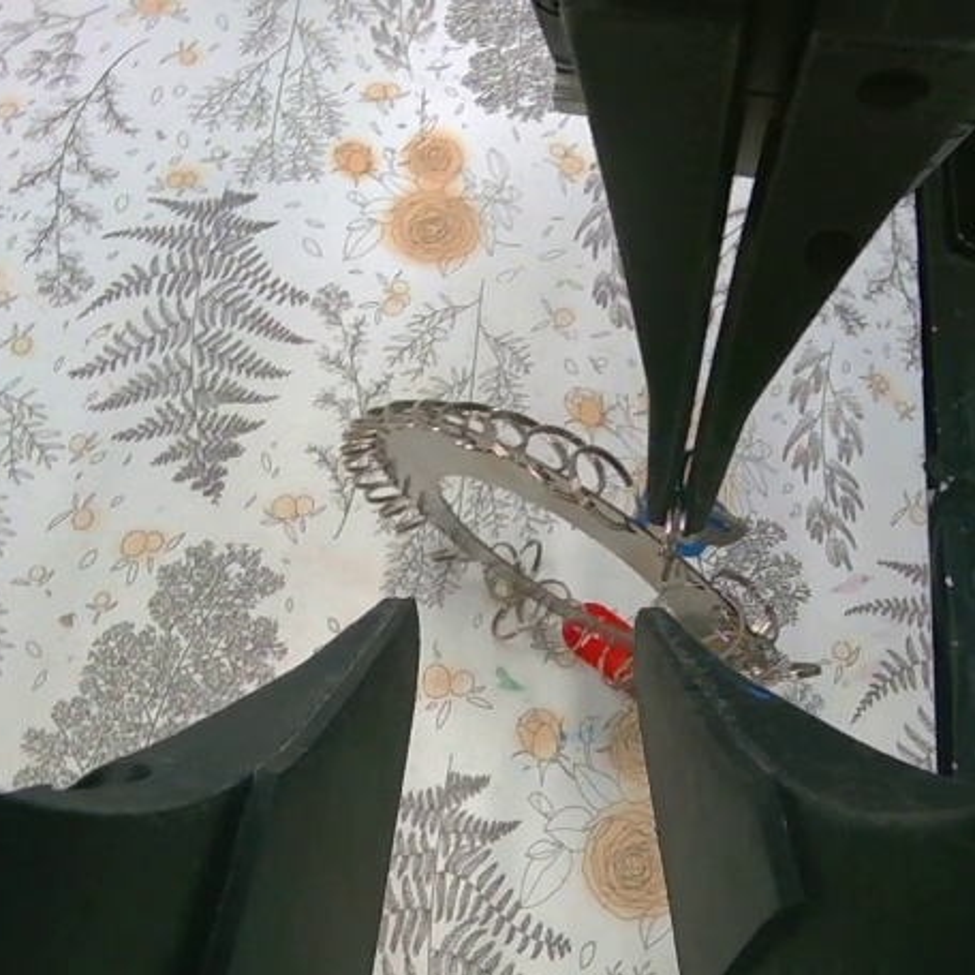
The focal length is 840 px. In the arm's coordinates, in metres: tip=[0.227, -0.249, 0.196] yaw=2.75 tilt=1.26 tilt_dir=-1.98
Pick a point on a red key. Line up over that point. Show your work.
Red key: pixel (612, 657)
Where the gripper would land: (496, 748)
Gap right in the image: about 0.043 m
Gap up in the image: about 0.033 m
Image right, in the arm's axes = (cos(yaw), sin(yaw)) = (cos(2.75), sin(2.75)) = (-0.924, 0.382)
Image up, in the arm's axes = (-sin(yaw), cos(yaw)) = (-0.382, -0.924)
Move = gap right * image right + gap up * image up = 0.043 * (-0.924, 0.382) + 0.033 * (-0.382, -0.924) = (-0.052, -0.014) m
New position = tip + move = (0.227, -0.249) + (-0.052, -0.014) = (0.175, -0.263) m
Length of the move = sqrt((-0.052)^2 + (-0.014)^2) = 0.054 m
Lined up to begin with (within 0.02 m)? 0.054 >= 0.02, so no
